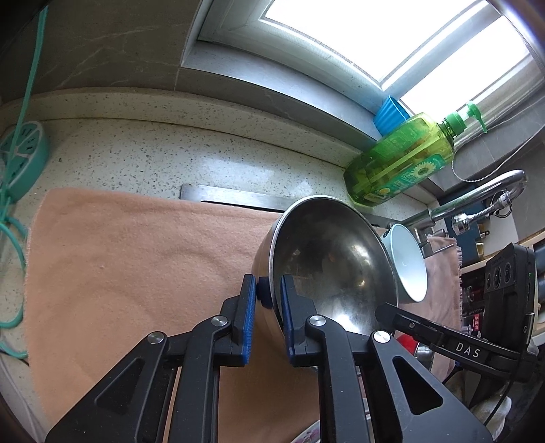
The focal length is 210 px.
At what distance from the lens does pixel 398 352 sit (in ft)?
0.18

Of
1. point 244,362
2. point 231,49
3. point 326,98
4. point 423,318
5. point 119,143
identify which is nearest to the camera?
point 244,362

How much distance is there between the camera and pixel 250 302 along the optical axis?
92 millimetres

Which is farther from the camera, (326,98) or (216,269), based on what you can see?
(326,98)

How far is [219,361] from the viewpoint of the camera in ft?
0.21

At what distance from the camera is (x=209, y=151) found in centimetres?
25.2

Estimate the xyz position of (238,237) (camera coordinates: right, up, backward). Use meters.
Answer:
(-0.028, -0.010, -0.193)

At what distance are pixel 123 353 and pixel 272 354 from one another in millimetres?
129

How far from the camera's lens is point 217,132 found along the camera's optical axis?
0.27 metres

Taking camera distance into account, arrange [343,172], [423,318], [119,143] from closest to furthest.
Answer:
[423,318] → [119,143] → [343,172]

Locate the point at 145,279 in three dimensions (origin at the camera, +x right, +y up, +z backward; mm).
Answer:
(-97, -42, -141)

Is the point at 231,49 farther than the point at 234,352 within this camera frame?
Yes

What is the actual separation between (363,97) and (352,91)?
0.03m

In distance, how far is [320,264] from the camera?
0.595ft

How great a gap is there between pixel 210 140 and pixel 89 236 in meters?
0.20

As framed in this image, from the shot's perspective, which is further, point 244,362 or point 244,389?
point 244,389

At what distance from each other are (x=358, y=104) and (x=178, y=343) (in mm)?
473

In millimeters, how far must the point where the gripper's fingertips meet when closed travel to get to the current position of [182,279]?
75

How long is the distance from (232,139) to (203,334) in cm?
26.7

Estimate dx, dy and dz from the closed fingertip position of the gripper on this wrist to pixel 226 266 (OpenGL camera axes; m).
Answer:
(-0.037, 0.000, -0.047)

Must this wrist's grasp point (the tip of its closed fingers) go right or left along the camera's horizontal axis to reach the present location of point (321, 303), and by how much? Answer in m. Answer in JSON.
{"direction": "right", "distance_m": 0.047}

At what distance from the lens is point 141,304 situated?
0.437ft

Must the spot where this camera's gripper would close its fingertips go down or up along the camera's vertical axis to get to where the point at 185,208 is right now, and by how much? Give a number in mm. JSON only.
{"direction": "up", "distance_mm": 51}

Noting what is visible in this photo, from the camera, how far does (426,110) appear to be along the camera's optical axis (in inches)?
16.71

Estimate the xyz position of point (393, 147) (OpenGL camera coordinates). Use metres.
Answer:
(0.194, 0.123, -0.265)

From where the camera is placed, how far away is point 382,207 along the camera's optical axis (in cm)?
39.8

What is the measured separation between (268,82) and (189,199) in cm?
18.4
